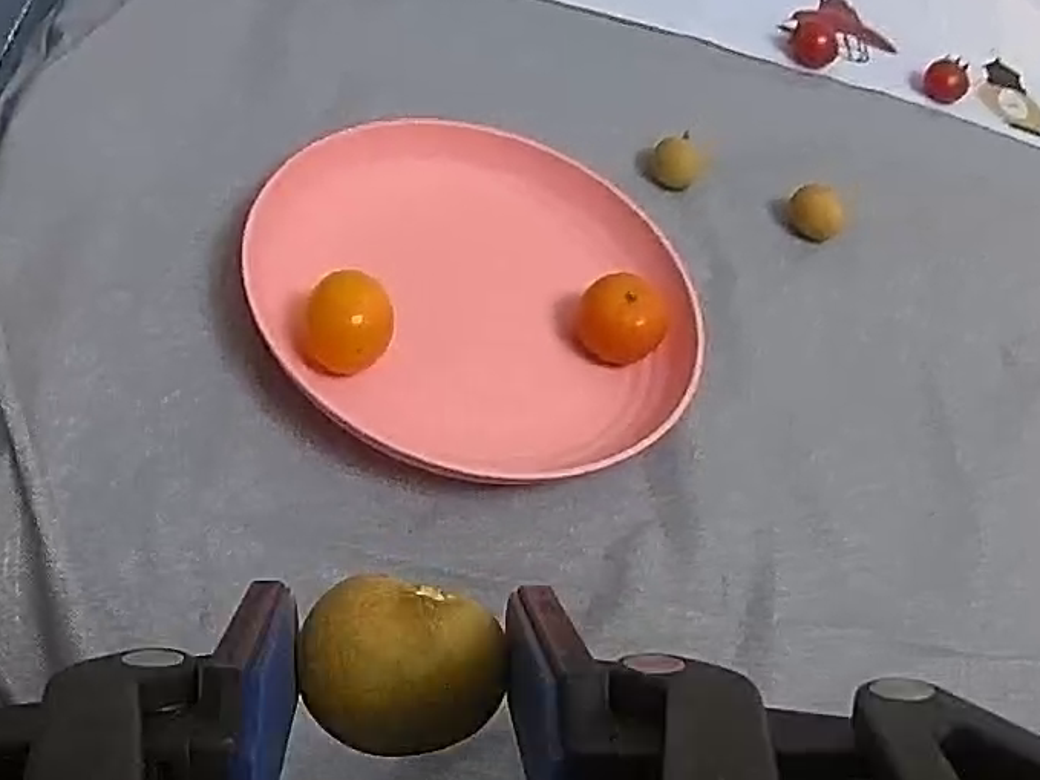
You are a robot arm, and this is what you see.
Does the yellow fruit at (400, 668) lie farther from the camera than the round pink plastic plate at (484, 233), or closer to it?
closer
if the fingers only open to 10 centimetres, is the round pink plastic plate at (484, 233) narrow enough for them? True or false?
false
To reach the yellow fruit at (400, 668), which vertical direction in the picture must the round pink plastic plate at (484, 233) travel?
down
